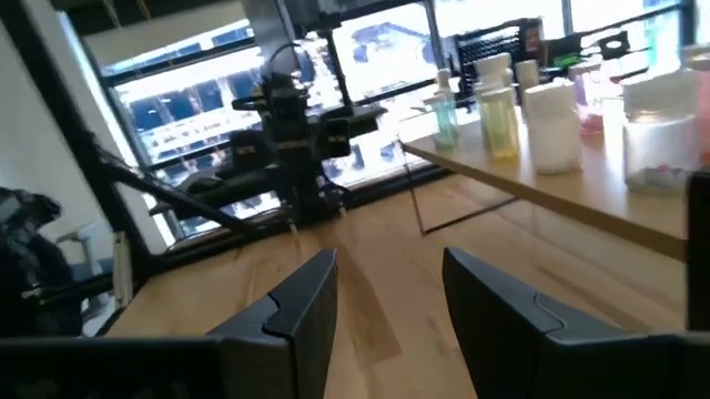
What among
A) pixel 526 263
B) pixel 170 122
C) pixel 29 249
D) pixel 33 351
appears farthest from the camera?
pixel 170 122

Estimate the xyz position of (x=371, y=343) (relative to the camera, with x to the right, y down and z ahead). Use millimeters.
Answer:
(9, 148, 369)

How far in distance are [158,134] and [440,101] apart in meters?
2.797

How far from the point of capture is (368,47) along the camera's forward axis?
2.087m

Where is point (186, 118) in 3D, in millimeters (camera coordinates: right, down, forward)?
(-1312, -616, 2667)

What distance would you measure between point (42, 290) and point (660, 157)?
3.279ft

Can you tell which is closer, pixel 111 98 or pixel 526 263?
pixel 526 263

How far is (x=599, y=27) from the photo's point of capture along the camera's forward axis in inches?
84.57

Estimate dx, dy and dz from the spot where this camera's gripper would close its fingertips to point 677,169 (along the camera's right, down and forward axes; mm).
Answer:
(159, -35, 82)

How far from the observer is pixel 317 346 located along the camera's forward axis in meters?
0.075

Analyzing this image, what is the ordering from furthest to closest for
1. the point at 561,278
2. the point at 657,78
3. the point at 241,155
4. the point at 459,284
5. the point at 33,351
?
1. the point at 241,155
2. the point at 561,278
3. the point at 657,78
4. the point at 459,284
5. the point at 33,351

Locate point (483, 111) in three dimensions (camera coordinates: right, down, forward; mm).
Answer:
(121, -89, 357)

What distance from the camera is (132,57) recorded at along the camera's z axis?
278.1 centimetres

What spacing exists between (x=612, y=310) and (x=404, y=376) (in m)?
0.199

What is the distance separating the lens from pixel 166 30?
9.085 ft

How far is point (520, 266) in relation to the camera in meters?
0.422

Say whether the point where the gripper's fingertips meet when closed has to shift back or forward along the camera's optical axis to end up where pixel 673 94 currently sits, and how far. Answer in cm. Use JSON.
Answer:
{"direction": "forward", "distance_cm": 7.1}

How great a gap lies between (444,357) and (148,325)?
446mm

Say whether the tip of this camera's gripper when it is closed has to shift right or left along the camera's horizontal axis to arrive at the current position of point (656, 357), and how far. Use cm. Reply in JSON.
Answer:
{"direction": "right", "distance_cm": 2.2}

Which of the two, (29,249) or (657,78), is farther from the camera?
(29,249)

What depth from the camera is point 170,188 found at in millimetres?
696

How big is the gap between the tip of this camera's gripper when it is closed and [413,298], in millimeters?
329

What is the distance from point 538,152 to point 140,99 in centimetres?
312.5

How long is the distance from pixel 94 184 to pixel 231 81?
2144mm

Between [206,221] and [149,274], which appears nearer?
[149,274]

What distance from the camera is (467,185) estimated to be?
0.720 m

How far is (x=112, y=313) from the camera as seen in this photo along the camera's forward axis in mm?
618
